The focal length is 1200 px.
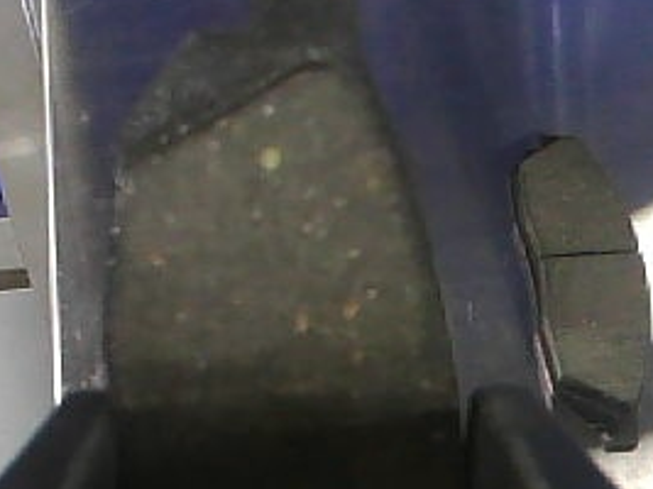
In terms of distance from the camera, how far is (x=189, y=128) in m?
0.116

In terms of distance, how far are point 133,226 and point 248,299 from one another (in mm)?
13

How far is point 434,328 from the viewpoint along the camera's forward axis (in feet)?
0.374

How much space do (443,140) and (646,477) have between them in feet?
0.461

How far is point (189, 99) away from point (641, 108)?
0.350m

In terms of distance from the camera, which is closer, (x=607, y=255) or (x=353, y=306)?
(x=353, y=306)

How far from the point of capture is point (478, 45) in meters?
0.464

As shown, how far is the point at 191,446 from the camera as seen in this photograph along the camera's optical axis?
113 mm

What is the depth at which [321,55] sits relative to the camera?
0.118m

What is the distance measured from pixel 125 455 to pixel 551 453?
3.9cm

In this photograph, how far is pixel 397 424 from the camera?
11.3 cm

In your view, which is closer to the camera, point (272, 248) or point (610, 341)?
point (272, 248)

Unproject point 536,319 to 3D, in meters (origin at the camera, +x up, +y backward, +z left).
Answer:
(-0.024, -0.396, -0.068)

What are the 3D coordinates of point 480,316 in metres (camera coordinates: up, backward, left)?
(-0.024, -0.396, -0.050)

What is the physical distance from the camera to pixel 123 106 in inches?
17.52

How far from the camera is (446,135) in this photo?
0.439 m

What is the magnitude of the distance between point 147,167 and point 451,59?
1.169ft

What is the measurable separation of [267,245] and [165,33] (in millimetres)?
368

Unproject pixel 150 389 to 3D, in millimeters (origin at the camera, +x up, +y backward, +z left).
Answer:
(-14, -113, 16)

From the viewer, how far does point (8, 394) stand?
1.160m

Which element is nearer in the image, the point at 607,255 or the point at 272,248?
the point at 272,248
